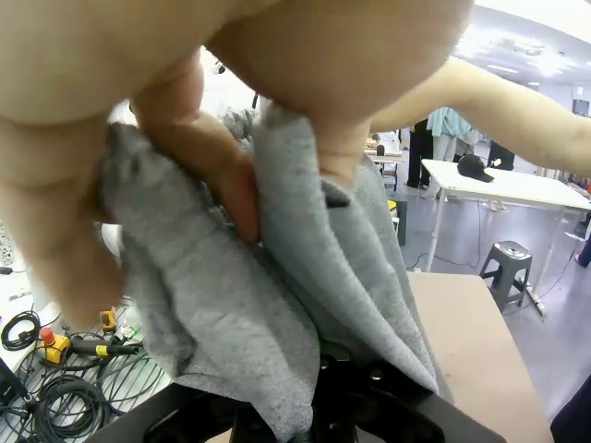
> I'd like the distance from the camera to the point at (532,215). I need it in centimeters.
From the lens, the point at (532,215) is about 365.2 cm away.
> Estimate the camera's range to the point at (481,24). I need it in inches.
The point at (481,24) sits 156.1 in from the camera.
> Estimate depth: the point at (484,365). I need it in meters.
In camera coordinates, the point at (484,365) has a depth of 0.558 m.
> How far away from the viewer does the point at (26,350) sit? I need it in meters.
The z-distance from the camera to the point at (26,350) is 0.625 m.
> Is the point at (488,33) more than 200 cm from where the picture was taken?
Yes
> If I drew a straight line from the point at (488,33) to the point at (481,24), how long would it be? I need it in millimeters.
The vector from the point at (488,33) to the point at (481,24) has a length of 407 mm.
